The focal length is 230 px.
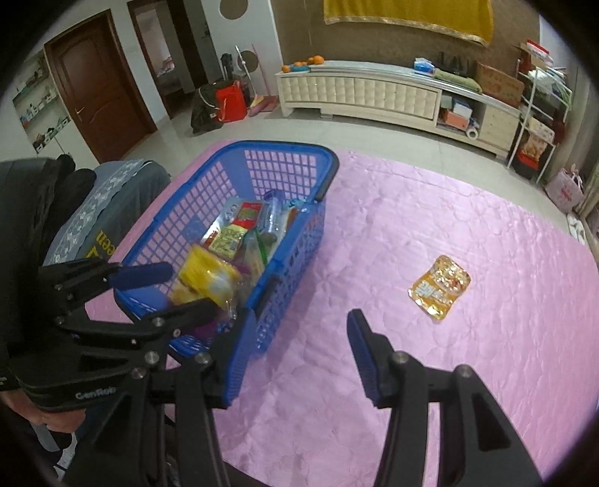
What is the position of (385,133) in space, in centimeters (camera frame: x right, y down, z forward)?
(52.9, -75.0, 122.2)

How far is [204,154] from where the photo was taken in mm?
546

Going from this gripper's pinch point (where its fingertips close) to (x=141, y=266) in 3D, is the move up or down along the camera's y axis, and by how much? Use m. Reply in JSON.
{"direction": "up", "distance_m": 0.027}

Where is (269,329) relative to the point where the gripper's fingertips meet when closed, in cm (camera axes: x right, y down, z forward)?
(-3.4, 4.4, 10.5)

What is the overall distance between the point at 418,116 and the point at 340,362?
1503 millimetres

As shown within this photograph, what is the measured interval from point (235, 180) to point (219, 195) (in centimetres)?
3.4

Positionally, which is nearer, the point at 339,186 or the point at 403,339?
the point at 403,339

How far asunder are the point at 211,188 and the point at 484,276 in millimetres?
413

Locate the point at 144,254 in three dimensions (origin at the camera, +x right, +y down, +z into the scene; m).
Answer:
(-0.178, 0.000, 0.218)

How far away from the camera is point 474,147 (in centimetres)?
109.2

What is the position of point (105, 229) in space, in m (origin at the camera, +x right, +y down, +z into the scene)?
(-0.601, -0.077, 0.516)

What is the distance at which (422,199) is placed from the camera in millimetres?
350

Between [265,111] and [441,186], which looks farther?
[265,111]

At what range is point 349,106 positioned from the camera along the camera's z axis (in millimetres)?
1263

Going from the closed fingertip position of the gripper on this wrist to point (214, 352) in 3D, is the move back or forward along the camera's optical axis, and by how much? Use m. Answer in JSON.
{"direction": "back", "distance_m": 0.047}

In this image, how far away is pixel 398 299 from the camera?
0.873ft

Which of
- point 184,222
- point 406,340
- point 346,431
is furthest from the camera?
point 184,222

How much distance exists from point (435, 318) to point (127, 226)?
82.5 cm

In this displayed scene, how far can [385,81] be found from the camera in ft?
3.32

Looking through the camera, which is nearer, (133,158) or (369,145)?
(369,145)

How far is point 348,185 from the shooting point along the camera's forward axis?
0.39m

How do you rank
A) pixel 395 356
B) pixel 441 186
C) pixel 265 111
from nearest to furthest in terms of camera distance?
pixel 395 356, pixel 441 186, pixel 265 111

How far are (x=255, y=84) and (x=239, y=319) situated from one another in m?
2.17

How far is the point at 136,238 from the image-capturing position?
401 millimetres

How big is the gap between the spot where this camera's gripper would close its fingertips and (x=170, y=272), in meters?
0.12

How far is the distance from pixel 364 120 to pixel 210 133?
1210mm

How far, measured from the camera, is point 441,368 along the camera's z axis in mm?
207
